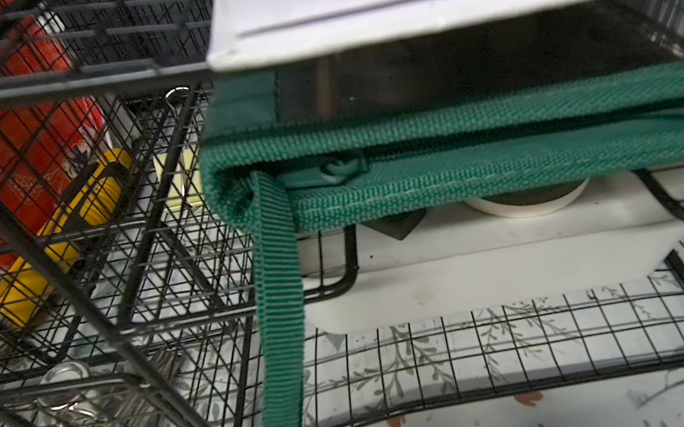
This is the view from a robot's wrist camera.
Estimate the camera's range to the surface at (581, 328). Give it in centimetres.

18.9 centimetres

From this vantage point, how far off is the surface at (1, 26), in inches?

4.0 inches

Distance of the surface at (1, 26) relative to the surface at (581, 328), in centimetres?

21.7 centimetres

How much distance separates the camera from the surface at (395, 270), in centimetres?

16.2 centimetres

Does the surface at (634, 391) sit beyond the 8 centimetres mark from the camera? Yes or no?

Yes

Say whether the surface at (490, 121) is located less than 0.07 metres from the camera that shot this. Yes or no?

No

